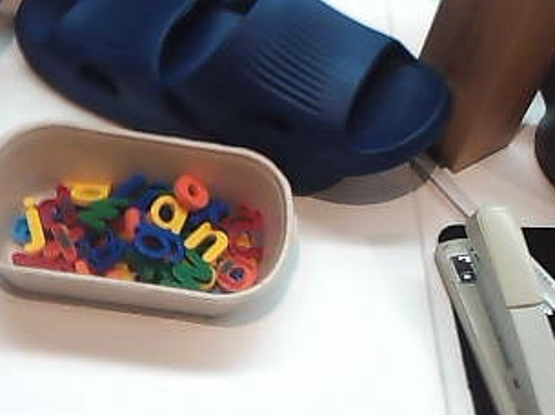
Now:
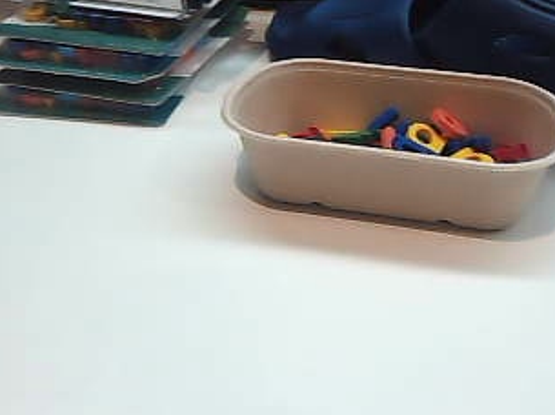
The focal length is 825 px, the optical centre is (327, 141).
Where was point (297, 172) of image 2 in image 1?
[39, 281]
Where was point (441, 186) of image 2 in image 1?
[172, 300]
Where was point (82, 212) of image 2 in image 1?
out of view
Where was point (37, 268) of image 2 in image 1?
out of view
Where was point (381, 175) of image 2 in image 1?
[117, 291]
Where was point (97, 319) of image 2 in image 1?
out of view
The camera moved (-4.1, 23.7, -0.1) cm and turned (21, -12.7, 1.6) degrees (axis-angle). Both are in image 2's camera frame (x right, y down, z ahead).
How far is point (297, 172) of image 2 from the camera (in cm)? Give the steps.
Match in image 1: (39, 281)
Lens distortion: small
With the camera's turn undone = (39, 281) rotated by (-21, 12.7, -1.6) degrees = (217, 619)
Disparity in y = 619 - 172 = 447 px
Pixels from centre = 619 - 141 = 478 px
Depth = (focal length · move down - pixels from centre · move ahead) / disparity = (825 · 23.7 - 478 · (-0.1)) / 447 = (19552.5 - (-47.8)) / 447 = 19600.3 / 447 = 43.8 cm
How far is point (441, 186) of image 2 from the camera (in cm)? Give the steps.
Match in image 1: (172, 300)
Lens distortion: small
With the camera's turn undone = (172, 300) rotated by (-21, 12.7, -1.6) degrees = (359, 652)
Disparity in y = 652 - 186 = 466 px
Pixels from centre = 652 - 141 = 511 px
Depth = (focal length · move down - pixels from centre · move ahead) / disparity = (825 · 23.7 - 511 · (-0.1)) / 466 = (19552.5 - (-51.1)) / 466 = 19603.6 / 466 = 42.1 cm
